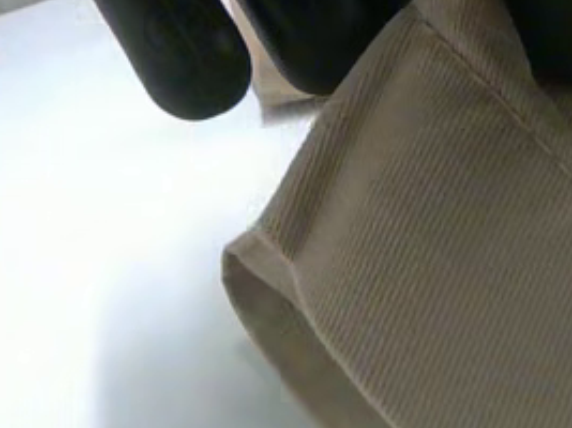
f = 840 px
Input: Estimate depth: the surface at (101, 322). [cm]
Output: 25.8cm.
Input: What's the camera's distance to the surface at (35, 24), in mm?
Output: That's 590mm.
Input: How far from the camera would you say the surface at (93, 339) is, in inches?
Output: It's roughly 9.9in from the lens.
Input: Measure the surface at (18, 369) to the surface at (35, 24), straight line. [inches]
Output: Close to 15.5in.
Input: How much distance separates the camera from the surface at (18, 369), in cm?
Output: Roughly 25.1cm from the viewpoint.
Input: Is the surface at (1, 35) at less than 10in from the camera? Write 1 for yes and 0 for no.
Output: 0
